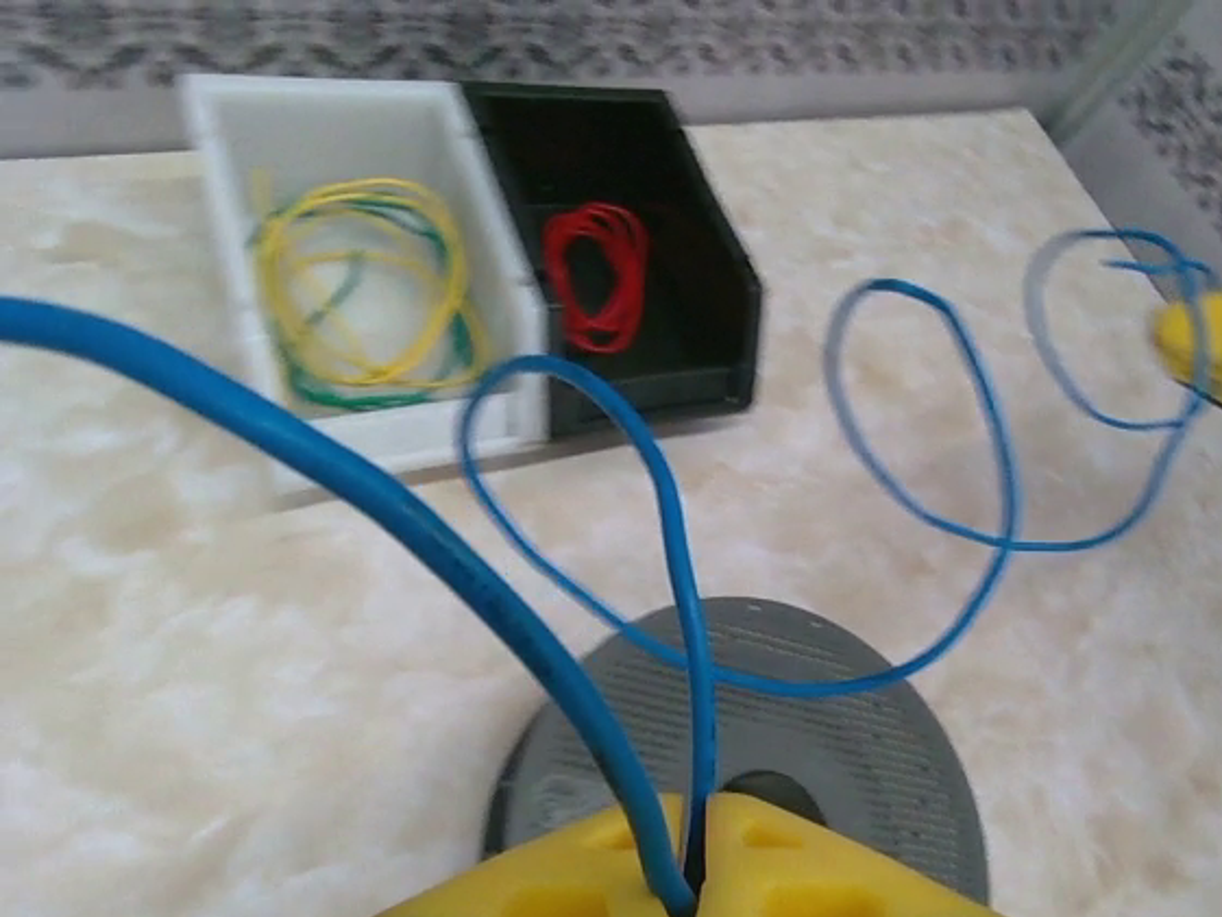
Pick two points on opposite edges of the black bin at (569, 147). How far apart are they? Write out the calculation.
Physical span ≈ 18.5 cm
Edge pixels: (578, 87), (689, 417)
Apparent span = √((689 − 578)² + (417 − 87)²) = 348 px
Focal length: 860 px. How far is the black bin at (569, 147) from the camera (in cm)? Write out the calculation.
Depth = focal length × physical span ÷ apparent span = 860 × 18.5 ÷ 348 = 45.7 cm
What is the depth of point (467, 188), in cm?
40.4
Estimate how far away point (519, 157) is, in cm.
46.9
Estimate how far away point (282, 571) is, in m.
0.371
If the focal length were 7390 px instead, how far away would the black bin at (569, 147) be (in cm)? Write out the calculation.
Depth = focal length × physical span ÷ apparent span = 7390 × 18.5 ÷ 348 = 392.9 cm
